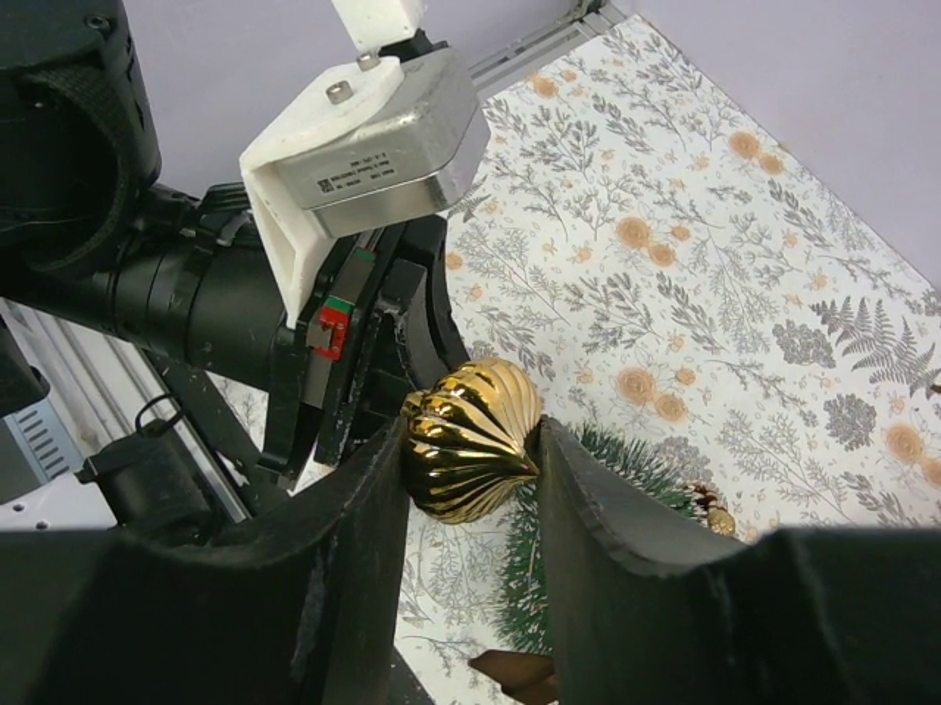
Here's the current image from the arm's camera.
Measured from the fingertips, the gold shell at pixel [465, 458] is 0.6 inches away.
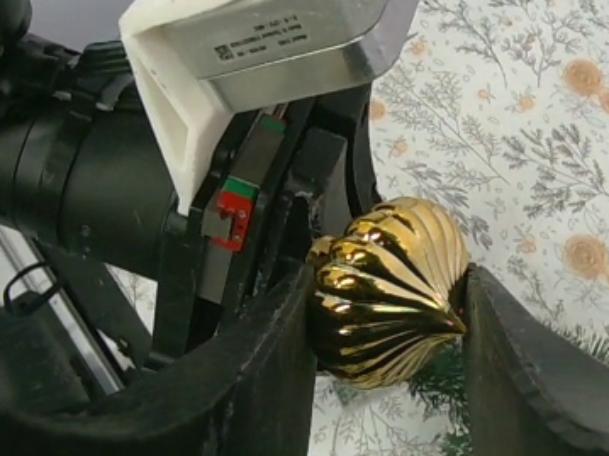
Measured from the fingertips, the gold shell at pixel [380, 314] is 0.6 inches away.
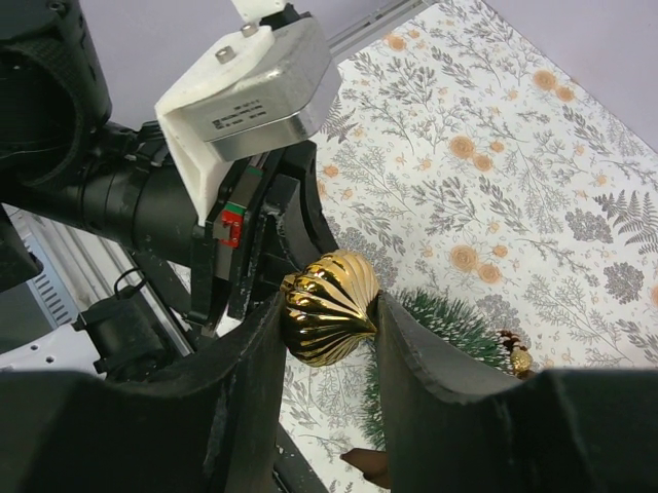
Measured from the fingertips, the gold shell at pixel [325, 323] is 0.6 inches away.
